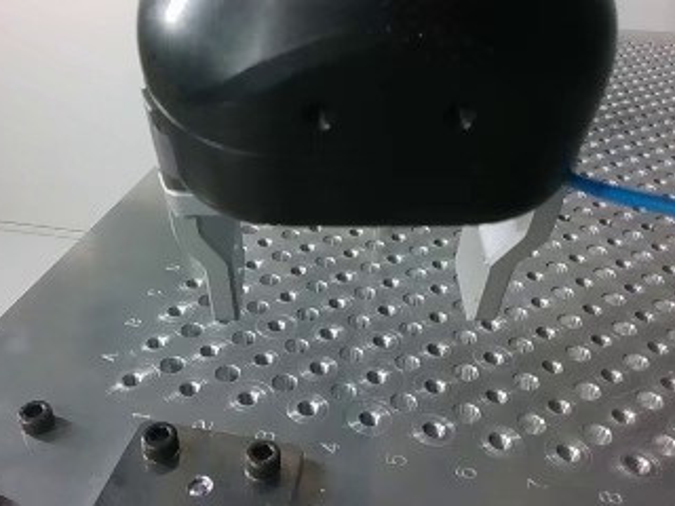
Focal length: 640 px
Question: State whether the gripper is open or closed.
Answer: The gripper is open.

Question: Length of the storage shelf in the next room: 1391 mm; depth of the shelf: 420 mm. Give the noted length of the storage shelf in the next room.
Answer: The storage shelf's noted length is 1391 mm.

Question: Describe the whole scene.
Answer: A gripper with a glossy black body and two grey fingers is positioned over a metal surface covered in rows of holes. Numbers and letters are marked along the edges of the hole grid, and dark bolts and part of a bolted plate are visible at the lower left. A blue cable or tube extends to the right, and the background at the upper left is pale.

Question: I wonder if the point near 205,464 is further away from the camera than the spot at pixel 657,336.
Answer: No.

